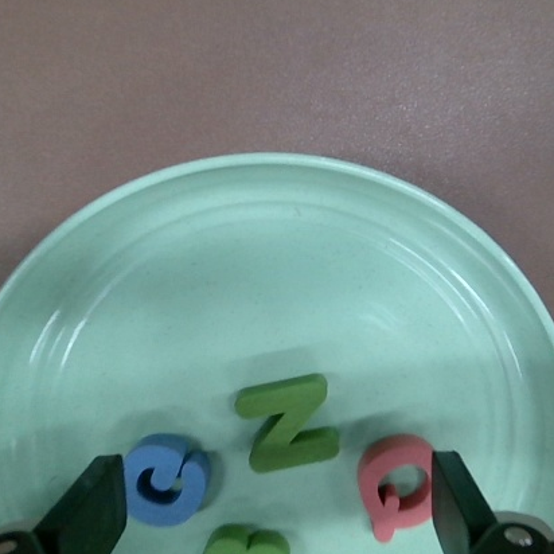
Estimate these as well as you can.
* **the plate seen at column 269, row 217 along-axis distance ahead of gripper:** 0.016 m
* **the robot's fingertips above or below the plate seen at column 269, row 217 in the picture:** below
